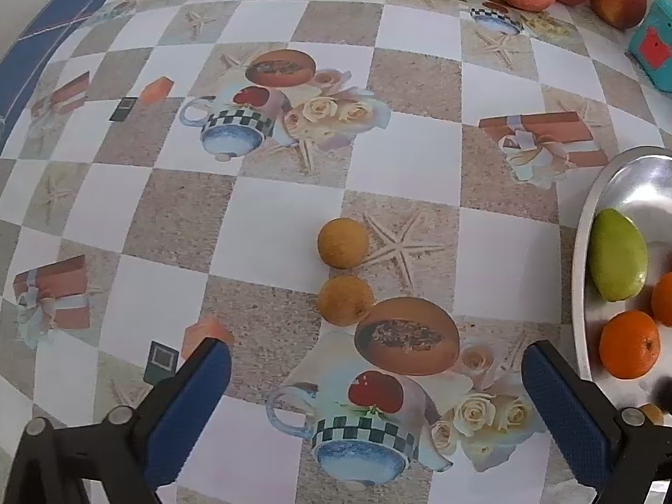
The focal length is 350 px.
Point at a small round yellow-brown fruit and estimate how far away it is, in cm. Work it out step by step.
Location: (343, 238)
Edge pixels: (317, 243), (368, 243)
Apparent span = 368 − 317 = 51 px
Physical span ≈ 2.4 cm
Distance = focal length × physical span / apparent span = 350 × 2.4 / 51 = 16.5 cm
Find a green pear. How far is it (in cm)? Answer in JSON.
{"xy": [616, 257], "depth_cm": 15.8}
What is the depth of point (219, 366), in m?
0.096
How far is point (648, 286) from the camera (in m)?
0.184
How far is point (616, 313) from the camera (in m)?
0.177
